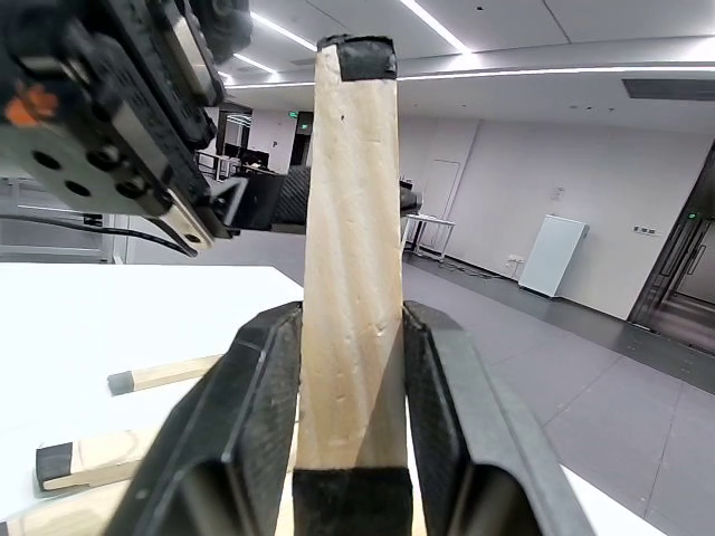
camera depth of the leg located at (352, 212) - 4 inches
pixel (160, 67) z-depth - 4 inches
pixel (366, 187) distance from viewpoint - 4 inches
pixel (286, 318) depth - 3 inches
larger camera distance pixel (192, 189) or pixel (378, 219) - Pixel (192, 189)
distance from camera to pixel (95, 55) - 3 inches
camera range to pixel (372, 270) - 4 inches
